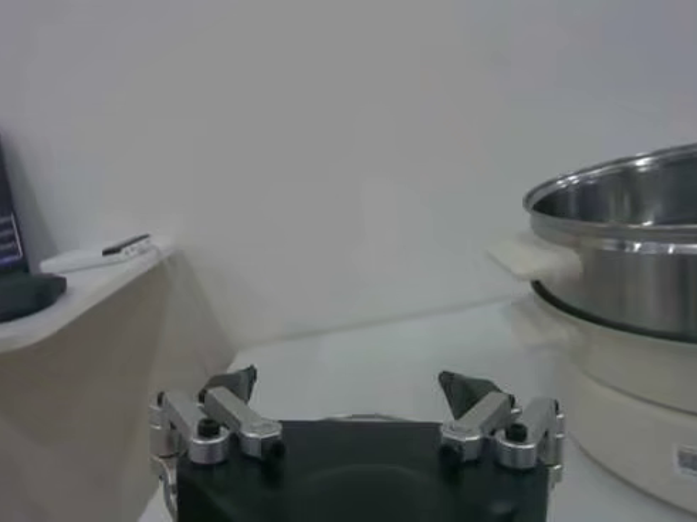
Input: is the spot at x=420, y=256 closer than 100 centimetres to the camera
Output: yes
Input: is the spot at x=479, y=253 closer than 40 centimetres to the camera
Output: no
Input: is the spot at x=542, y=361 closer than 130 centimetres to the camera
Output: yes
